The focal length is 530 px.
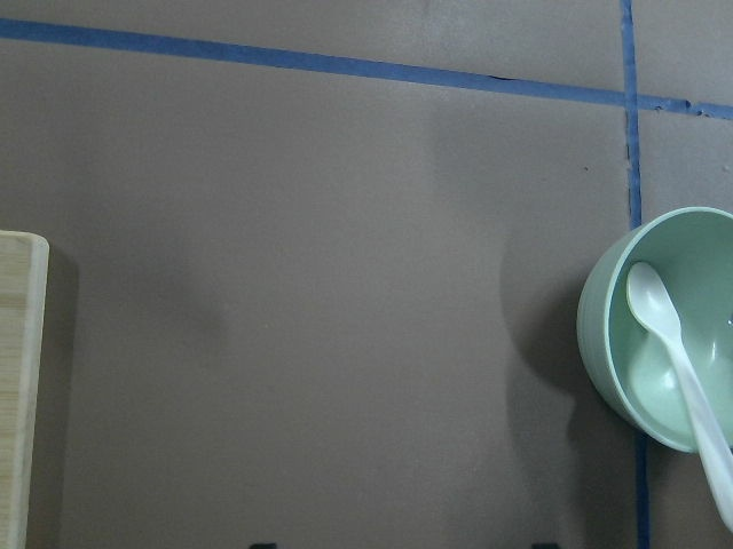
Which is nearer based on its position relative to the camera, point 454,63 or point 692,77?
point 454,63

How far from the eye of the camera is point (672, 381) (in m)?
0.331

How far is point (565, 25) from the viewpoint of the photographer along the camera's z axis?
34.4 cm

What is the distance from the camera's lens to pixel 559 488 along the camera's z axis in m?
0.323

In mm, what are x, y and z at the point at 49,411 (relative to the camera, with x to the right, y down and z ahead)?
(-152, 64, 254)

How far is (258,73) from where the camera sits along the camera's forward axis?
29.0cm

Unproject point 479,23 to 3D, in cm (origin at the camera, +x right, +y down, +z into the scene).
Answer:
(6.9, -15.7, 32.7)

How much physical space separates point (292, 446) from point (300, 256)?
4.01 inches

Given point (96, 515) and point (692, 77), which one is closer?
point (96, 515)

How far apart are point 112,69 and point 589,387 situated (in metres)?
0.326

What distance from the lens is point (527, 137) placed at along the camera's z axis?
1.088 feet

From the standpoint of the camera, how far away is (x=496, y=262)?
321 mm

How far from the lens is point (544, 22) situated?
34.0 centimetres

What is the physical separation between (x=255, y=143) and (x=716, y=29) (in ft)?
1.114

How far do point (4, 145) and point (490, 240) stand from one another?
26.1 centimetres

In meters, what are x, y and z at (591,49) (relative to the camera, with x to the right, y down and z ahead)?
(0.147, -0.150, 0.348)

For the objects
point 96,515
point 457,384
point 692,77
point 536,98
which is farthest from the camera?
point 692,77

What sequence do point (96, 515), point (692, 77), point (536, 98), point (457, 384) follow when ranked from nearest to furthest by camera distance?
point (96, 515) < point (457, 384) < point (536, 98) < point (692, 77)

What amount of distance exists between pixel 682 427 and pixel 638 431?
33mm

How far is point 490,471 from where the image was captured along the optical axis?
0.312 m

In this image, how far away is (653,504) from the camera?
1.116 ft

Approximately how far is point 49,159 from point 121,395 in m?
0.121

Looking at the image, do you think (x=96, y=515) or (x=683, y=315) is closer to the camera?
(x=96, y=515)
